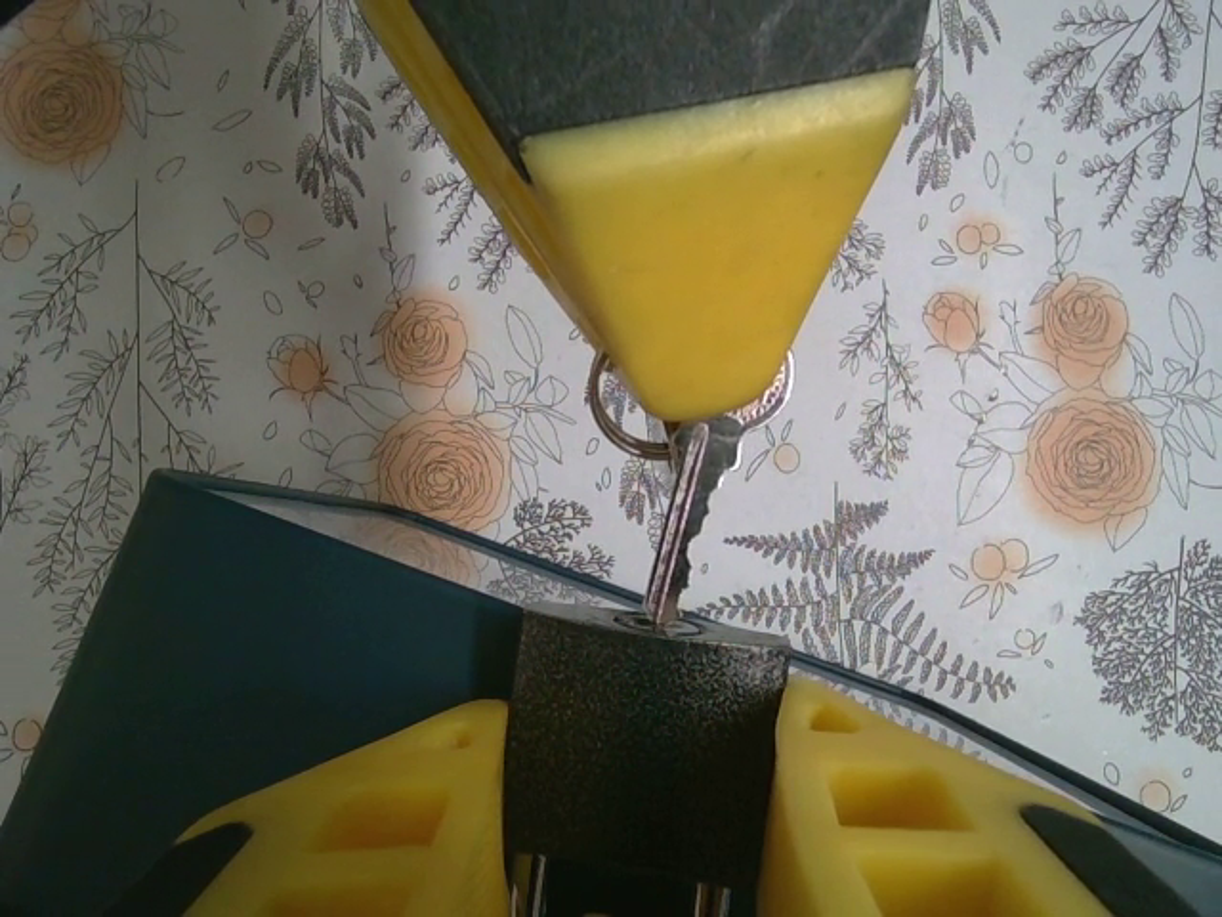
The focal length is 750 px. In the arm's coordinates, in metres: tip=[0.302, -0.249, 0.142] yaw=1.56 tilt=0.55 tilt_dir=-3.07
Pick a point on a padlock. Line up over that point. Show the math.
Padlock: at (646, 765)
Spot straight below the gripper: (631, 732)
Offset right in the picture ~ 0.002 m
Offset up in the picture ~ -0.001 m
Picture right, in the arm's axes = (cos(yaw), sin(yaw)) = (cos(1.56), sin(1.56)) = (0.011, 1.000)
Picture up, in the arm's axes = (-sin(yaw), cos(yaw)) = (-1.000, 0.011)
Move = offset right * picture right + offset up * picture up = 0.002 * (0.011, 1.000) + (-0.001) * (-1.000, 0.011) = (0.001, 0.002) m
New position = tip + move = (0.302, -0.249) + (0.001, 0.002) = (0.303, -0.247) m
Length of the move = sqrt(0.001**2 + 0.002**2) = 0.002 m
Already lined up (within 0.02 m)? 0.002 < 0.02, so yes
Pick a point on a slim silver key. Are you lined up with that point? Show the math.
Slim silver key: at (682, 526)
Spot straight below the gripper: (631, 732)
Offset right in the picture ~ 0.008 m
Offset up in the picture ~ 0.026 m
Picture right, in the arm's axes = (cos(yaw), sin(yaw)) = (cos(1.56), sin(1.56)) = (0.011, 1.000)
Picture up, in the arm's axes = (-sin(yaw), cos(yaw)) = (-1.000, 0.011)
Move = offset right * picture right + offset up * picture up = 0.008 * (0.011, 1.000) + 0.026 * (-1.000, 0.011) = (-0.026, 0.008) m
New position = tip + move = (0.302, -0.249) + (-0.026, 0.008) = (0.276, -0.241) m
Length of the move = sqrt((-0.026)**2 + 0.008**2) = 0.027 m
Lined up (within 0.02 m)? 0.027 >= 0.02, so no
